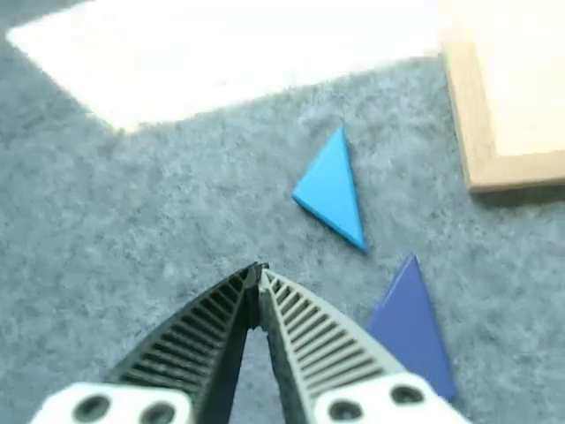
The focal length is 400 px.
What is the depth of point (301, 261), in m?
0.157
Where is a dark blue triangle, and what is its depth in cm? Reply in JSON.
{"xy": [410, 329], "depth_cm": 13.4}
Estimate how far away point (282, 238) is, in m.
0.161
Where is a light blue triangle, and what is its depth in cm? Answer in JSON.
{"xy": [335, 189], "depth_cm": 14.9}
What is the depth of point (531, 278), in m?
0.136
